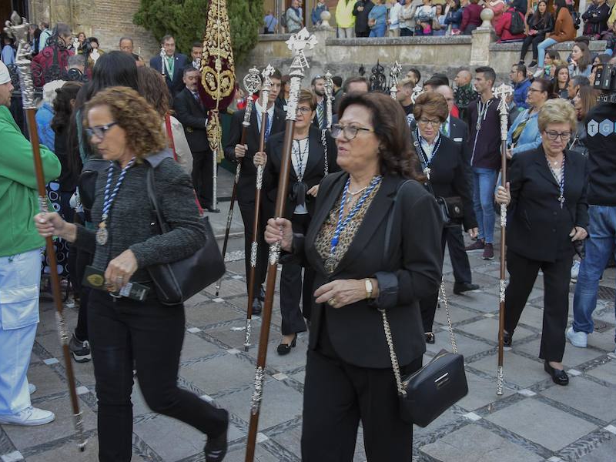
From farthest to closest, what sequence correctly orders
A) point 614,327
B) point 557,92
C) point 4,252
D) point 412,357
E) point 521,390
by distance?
point 557,92 → point 614,327 → point 521,390 → point 4,252 → point 412,357

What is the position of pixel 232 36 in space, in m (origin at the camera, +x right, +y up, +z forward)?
(-2.29, 5.93, 20.87)

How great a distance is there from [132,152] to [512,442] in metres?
2.77

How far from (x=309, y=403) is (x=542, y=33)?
565 inches

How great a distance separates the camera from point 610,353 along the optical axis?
5598mm

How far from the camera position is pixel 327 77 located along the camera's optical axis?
23.6 feet

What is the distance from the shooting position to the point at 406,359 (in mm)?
2728

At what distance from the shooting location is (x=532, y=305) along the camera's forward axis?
6.79 m

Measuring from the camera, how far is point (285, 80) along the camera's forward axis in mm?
11085

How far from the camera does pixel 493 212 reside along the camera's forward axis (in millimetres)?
8930

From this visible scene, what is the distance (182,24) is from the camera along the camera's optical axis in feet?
65.5

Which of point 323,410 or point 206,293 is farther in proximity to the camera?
point 206,293

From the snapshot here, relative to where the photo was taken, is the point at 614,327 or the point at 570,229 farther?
the point at 614,327

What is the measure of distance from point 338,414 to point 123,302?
42.8 inches

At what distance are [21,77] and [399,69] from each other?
21.1ft

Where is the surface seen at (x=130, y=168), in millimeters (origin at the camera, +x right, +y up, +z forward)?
(-807, 285, 3109)

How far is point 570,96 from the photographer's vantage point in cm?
900

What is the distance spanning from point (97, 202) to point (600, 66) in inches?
157

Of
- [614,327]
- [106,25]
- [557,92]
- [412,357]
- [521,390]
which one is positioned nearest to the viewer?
[412,357]

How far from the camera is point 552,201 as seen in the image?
5033 mm

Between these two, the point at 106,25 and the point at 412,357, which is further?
the point at 106,25

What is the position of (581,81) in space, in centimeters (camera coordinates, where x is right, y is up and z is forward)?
(339, 185, 849)

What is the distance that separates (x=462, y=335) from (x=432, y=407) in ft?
11.0
